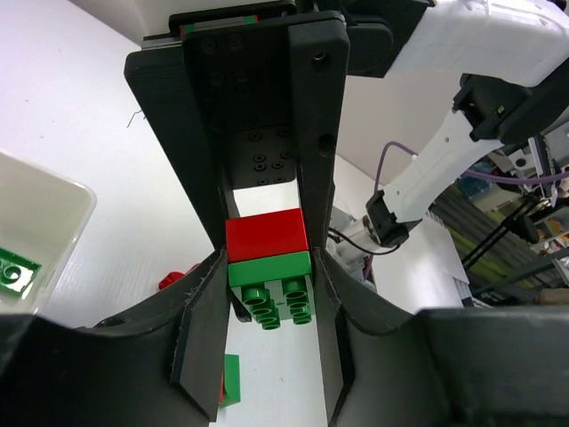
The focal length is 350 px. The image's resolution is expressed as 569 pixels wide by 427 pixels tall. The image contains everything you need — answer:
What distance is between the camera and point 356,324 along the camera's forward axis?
0.07m

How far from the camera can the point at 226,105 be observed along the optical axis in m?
0.15

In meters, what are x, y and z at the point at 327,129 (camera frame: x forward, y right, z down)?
(0.142, 0.016, -0.034)

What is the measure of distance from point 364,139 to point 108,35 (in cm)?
57.3

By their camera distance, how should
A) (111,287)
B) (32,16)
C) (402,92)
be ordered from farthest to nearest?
(402,92), (32,16), (111,287)

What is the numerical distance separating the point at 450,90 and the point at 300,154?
0.75 m

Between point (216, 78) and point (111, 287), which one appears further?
point (111, 287)

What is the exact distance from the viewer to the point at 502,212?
4313 mm

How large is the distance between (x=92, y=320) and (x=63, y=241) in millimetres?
82

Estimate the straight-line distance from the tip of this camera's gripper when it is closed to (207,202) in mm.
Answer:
37

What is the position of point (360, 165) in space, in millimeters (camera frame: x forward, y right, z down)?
(918, 191, -128)

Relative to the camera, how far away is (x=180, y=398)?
76 mm

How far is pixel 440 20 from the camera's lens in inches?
9.21

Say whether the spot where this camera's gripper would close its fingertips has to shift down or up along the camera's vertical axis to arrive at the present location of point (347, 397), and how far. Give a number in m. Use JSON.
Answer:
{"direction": "down", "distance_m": 0.019}

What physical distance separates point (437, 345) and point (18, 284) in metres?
0.38

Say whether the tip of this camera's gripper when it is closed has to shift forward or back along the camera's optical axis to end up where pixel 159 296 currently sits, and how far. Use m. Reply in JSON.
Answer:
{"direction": "back", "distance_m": 0.056}

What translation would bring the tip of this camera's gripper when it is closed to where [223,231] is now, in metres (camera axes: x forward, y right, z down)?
(0.008, -0.022, -0.010)

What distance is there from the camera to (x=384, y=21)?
0.21 meters

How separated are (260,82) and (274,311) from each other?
0.10 m

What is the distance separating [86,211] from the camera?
0.967 feet

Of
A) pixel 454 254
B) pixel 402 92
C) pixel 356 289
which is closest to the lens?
pixel 356 289

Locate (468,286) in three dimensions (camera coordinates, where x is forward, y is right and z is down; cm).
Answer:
(104.0, 54.2, 21.7)

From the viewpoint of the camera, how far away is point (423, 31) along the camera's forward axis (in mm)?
236

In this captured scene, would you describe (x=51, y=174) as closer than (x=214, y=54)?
No

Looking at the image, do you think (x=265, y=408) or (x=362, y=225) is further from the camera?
(x=362, y=225)

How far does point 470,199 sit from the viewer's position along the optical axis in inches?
172.58

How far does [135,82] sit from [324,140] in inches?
2.96
